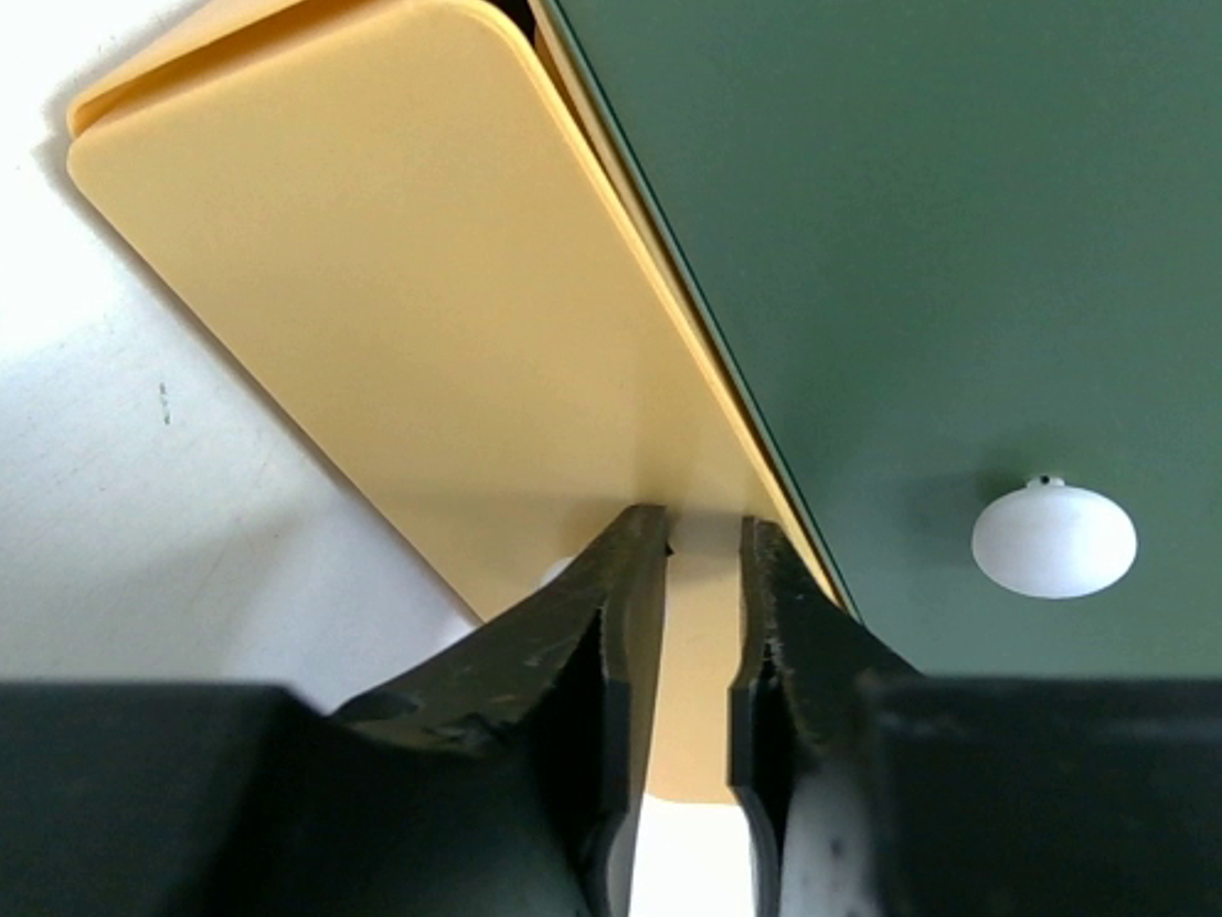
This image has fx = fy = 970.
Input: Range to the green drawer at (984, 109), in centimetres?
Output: Estimated at 9.6 cm.
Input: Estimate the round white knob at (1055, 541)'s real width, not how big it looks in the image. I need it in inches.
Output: My estimate is 0.8 in.
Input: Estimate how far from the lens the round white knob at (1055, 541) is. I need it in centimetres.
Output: Close to 12.9 cm.
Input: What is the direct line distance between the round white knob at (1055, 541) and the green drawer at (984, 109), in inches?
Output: Estimated: 2.4 in.
